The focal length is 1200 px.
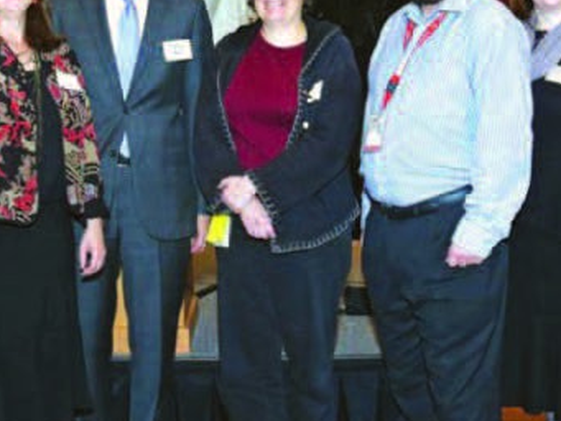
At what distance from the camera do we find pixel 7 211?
2.78m

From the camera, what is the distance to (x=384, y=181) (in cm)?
295

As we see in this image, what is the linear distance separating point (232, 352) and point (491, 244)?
797 mm

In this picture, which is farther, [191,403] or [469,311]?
[191,403]

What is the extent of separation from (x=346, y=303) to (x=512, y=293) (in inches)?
44.6

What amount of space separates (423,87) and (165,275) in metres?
0.91

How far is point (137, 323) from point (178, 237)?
261 mm

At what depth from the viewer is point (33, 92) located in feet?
9.32

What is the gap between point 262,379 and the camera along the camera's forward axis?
319cm

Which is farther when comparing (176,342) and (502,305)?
(176,342)

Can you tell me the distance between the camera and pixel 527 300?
2934 mm

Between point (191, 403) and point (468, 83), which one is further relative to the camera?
point (191, 403)

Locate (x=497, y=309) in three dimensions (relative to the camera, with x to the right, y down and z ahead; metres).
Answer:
(0.53, 0.24, 2.93)

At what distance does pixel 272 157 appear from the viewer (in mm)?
3080

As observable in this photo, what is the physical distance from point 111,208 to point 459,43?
1047 millimetres

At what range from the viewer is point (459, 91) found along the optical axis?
2846 millimetres

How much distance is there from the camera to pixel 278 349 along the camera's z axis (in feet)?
10.4

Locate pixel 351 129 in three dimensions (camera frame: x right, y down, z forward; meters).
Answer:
(0.18, -0.21, 3.08)

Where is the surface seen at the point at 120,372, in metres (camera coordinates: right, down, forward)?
(-0.47, 0.47, 3.59)

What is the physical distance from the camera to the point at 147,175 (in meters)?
3.24

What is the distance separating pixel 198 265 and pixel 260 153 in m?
1.89
